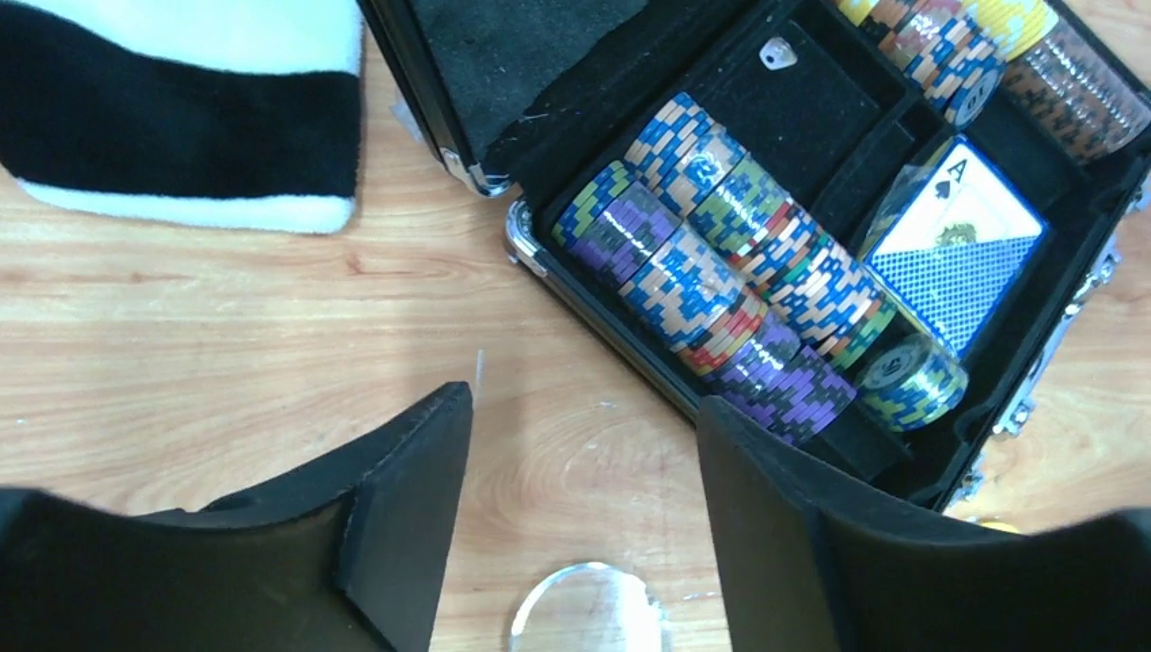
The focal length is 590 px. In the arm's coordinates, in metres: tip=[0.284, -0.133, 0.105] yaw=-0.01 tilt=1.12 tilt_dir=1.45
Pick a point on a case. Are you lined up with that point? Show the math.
Case: pixel (538, 80)
Where the gripper would land, going straight down: (533, 428)
Offset right in the image ≈ -0.010 m
Offset up in the image ≈ 0.123 m
Image right, in the arm's axes = (cos(yaw), sin(yaw)) = (cos(-0.01), sin(-0.01)) = (1.000, -0.010)
Image up, in the arm's axes = (-sin(yaw), cos(yaw)) = (0.010, 1.000)
Move = offset right × image right + offset up × image up = -0.010 × (1.000, -0.010) + 0.123 × (0.010, 1.000) = (-0.009, 0.123) m
Target = tip + move = (0.284, -0.133) + (-0.009, 0.123) = (0.275, -0.010) m
Length of the move = √((-0.009)² + 0.123²) = 0.123 m
Lined up (within 0.02 m)? 0.123 ≥ 0.02, so no
